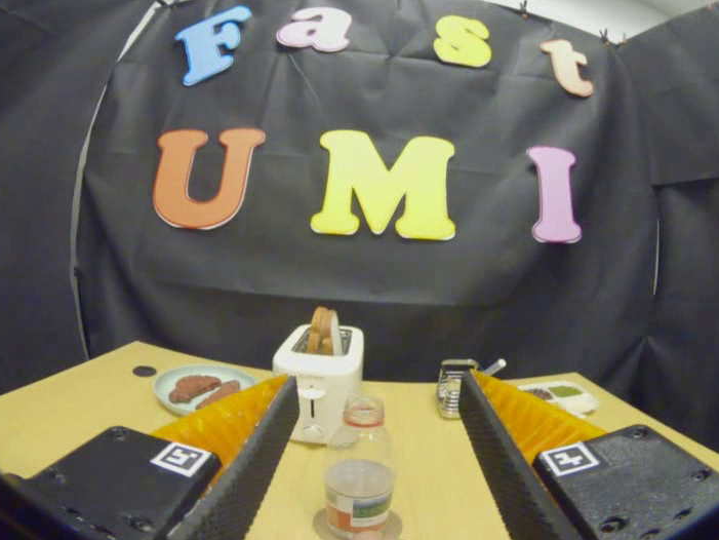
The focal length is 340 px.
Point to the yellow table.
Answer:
(51, 427)

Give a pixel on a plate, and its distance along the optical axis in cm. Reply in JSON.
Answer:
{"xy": [163, 389], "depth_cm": 49.7}

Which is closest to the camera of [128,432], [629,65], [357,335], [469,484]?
[128,432]

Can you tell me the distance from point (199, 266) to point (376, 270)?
1.408ft

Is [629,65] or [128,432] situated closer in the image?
[128,432]

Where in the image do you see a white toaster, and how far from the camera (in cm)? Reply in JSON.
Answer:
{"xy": [320, 381], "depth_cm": 41.1}

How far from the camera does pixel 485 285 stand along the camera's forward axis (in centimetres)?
75.0

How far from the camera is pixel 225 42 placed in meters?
0.766

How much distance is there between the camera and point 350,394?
16.69 inches

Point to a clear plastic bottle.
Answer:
(359, 466)

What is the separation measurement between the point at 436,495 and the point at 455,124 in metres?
0.893

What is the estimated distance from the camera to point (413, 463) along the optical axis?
393 mm

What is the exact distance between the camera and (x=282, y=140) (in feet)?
2.504

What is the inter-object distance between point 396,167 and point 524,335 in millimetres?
575

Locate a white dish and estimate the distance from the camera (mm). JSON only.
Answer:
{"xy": [564, 395], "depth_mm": 548}

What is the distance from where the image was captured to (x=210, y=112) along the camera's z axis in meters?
0.766

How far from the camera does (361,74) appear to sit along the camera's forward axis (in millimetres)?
766

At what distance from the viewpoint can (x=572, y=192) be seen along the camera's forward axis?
29.44 inches

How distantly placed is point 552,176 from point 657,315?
62.0 cm

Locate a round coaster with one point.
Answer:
[326,533]

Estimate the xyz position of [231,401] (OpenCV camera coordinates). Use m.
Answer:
(-0.051, 0.061, 0.118)

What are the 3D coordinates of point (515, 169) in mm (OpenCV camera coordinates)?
(394, -288, 752)

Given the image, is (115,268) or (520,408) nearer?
(520,408)
